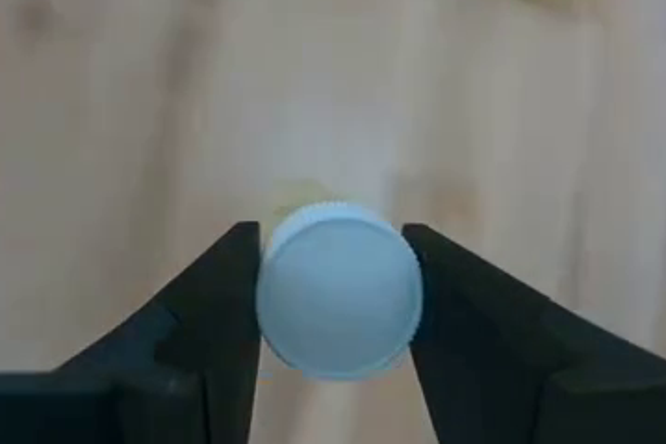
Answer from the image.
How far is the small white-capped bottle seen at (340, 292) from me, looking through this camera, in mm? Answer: 89 millimeters.
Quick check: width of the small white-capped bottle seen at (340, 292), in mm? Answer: 24 millimeters.
